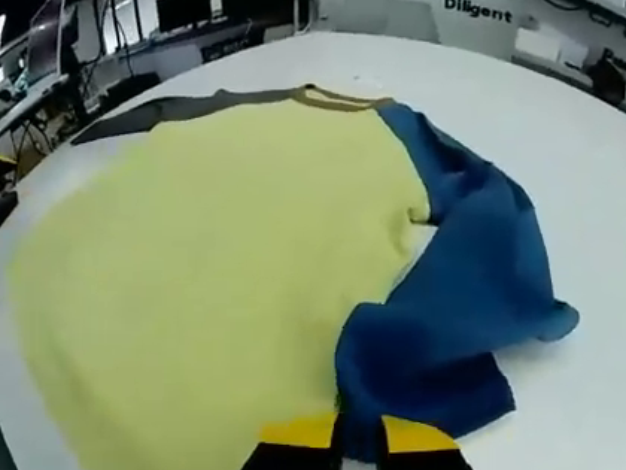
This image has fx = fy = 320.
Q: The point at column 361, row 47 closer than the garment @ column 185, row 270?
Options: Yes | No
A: No
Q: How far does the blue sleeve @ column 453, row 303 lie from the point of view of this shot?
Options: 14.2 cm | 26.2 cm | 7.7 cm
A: 14.2 cm
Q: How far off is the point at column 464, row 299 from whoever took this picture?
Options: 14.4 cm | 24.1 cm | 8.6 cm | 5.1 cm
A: 14.4 cm
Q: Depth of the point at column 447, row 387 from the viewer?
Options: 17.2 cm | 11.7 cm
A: 11.7 cm
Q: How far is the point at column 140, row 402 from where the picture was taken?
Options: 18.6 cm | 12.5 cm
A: 12.5 cm
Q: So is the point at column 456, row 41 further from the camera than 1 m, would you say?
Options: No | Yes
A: Yes
